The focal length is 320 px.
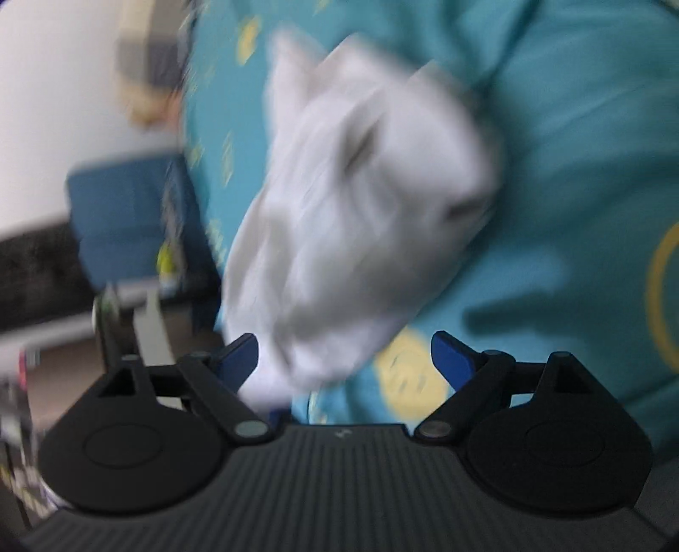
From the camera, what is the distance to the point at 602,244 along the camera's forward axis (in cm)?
10.3

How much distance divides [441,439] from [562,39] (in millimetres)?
170

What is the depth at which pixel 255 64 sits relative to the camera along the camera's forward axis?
1.108ft

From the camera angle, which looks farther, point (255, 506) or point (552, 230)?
point (552, 230)

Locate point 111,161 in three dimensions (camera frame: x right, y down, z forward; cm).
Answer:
(-98.7, -42.8, 101.3)

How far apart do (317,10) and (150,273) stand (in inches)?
61.80

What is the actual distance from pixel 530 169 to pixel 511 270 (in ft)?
0.169

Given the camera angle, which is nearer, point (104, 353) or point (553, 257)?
point (553, 257)

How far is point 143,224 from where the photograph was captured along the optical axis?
125.0 cm

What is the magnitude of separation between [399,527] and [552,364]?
0.067 meters

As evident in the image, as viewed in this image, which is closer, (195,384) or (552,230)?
(195,384)

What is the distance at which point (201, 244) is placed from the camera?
3.571 ft

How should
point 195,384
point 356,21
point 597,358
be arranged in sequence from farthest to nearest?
point 356,21, point 597,358, point 195,384

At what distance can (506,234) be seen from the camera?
14.3 centimetres

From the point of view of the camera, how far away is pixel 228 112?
0.443 meters

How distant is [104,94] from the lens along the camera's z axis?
0.800 meters

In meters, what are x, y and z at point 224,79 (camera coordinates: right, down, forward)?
(-0.202, -0.309, 0.437)

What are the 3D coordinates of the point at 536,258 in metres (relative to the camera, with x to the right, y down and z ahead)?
(0.092, -0.002, 0.132)

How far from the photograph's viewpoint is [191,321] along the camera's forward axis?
130.1 centimetres

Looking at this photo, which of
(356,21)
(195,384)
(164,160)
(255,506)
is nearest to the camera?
(255,506)

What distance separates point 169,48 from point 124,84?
0.256 meters

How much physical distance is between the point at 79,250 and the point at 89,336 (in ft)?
2.942

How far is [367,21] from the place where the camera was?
0.587ft
